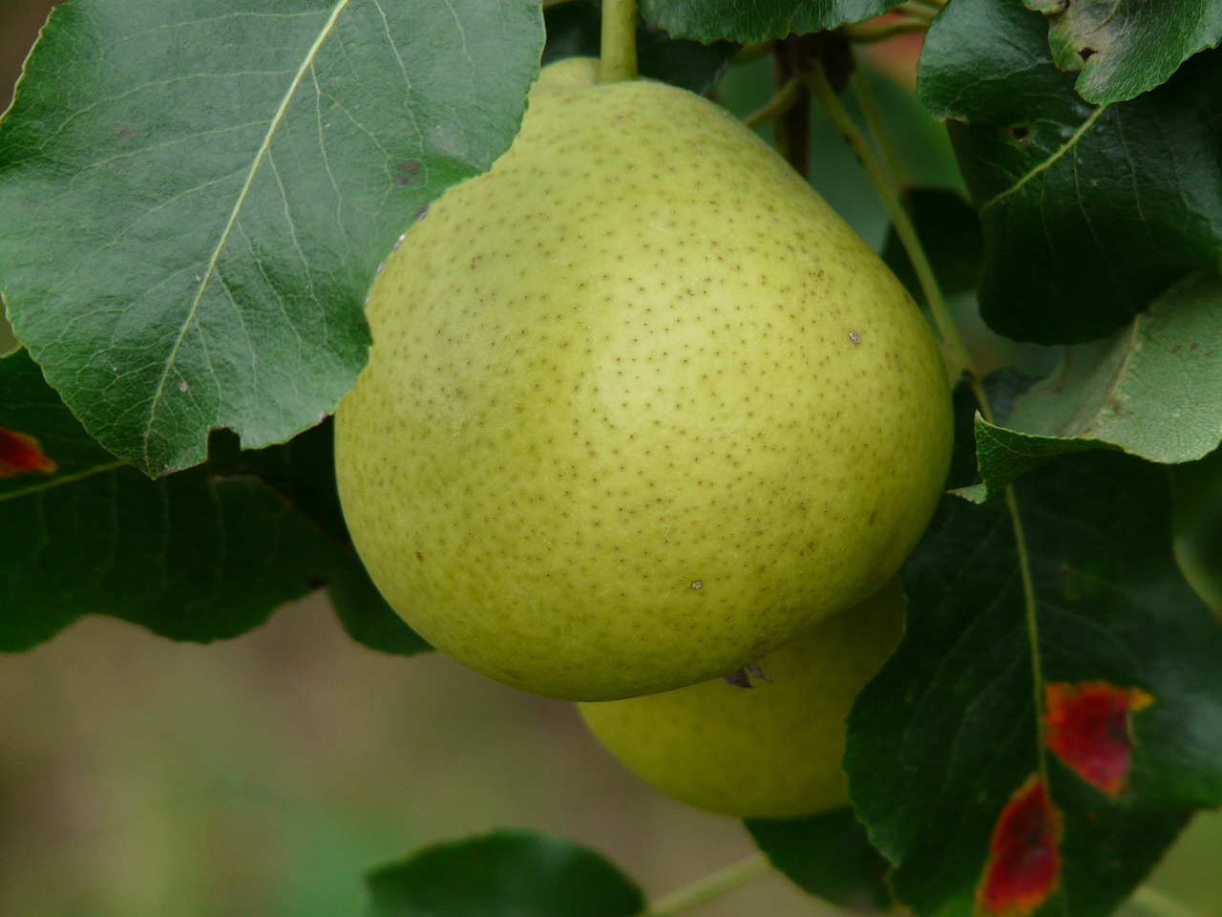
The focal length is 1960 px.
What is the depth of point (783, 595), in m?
0.226
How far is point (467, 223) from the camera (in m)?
0.226
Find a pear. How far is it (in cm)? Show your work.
Location: (634, 402)
Edges: (474, 667), (781, 162)
Size in pixels = √((781 − 474)² + (667 − 162)²) = 591 px
True size ≈ 6.7 cm
Distance = focal length × true size / size in pixels = 1960 × 6.7 / 591 = 22.2 cm
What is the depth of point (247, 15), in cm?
21.9
